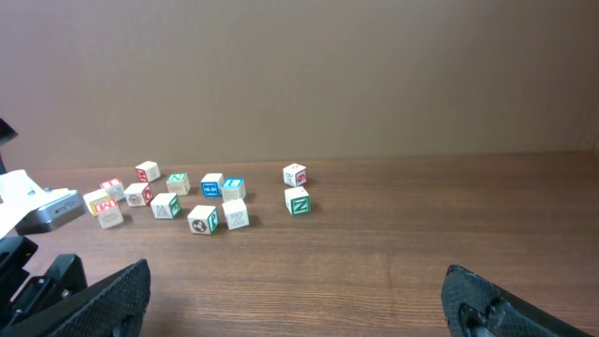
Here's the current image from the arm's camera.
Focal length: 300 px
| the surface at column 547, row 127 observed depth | 571mm. |
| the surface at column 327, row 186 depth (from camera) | 527mm. |
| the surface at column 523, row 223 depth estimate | 398mm. |
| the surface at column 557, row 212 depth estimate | 411mm. |
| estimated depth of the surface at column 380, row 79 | 559mm. |
